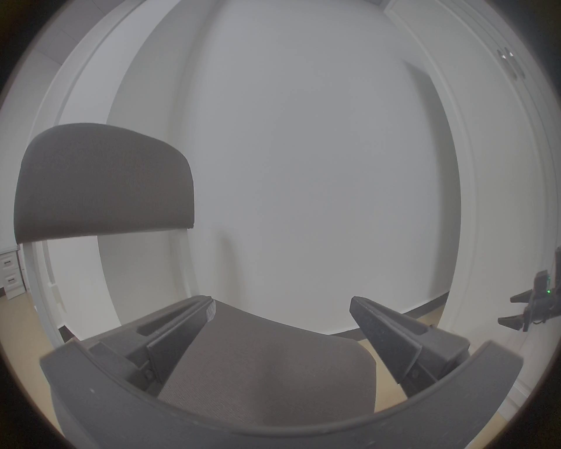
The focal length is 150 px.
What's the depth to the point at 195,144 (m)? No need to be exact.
0.46 meters

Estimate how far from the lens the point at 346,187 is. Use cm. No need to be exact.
51 centimeters

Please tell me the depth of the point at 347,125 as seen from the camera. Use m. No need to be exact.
0.48 meters

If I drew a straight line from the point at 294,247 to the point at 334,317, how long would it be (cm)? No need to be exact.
36 centimeters

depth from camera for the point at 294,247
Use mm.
512 millimeters

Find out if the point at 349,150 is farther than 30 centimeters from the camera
yes

